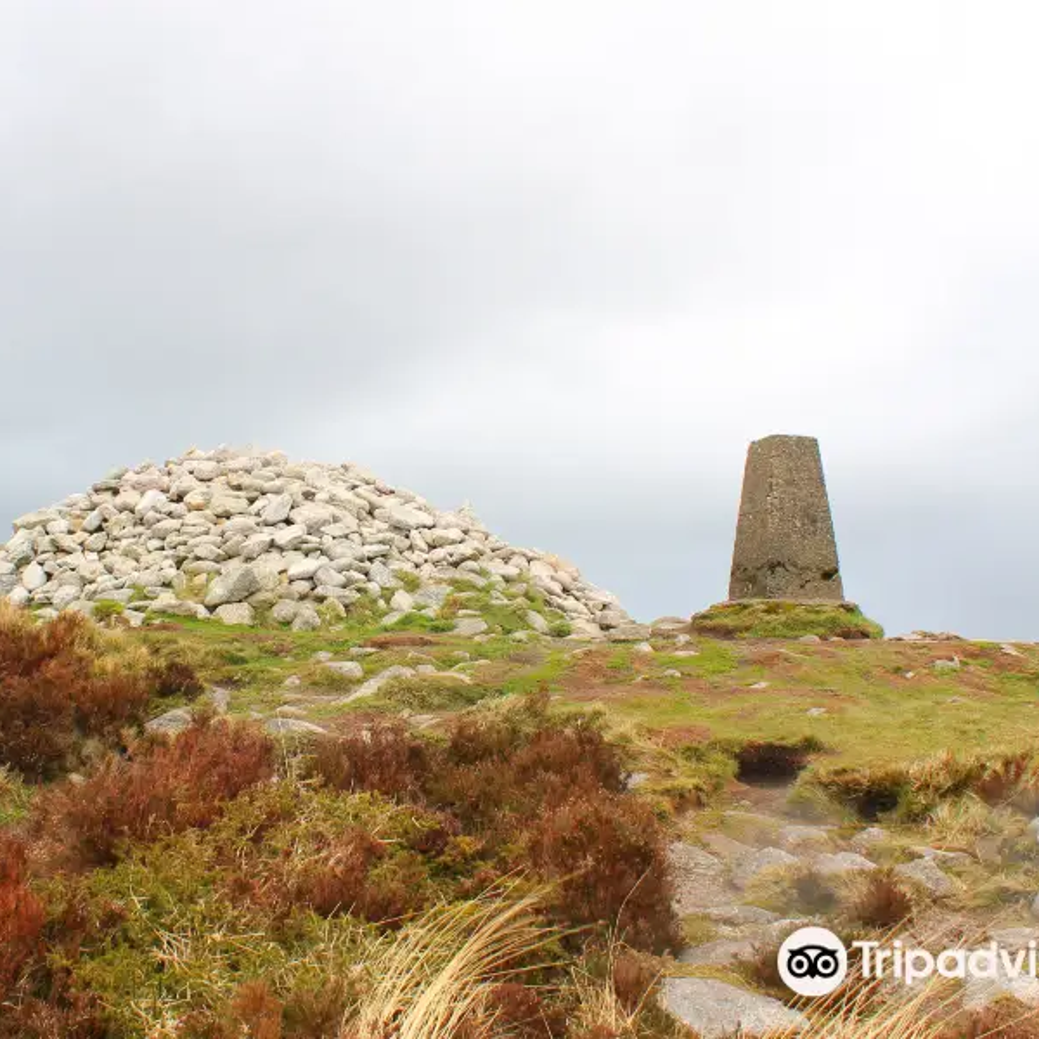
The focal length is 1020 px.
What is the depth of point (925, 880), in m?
5.61
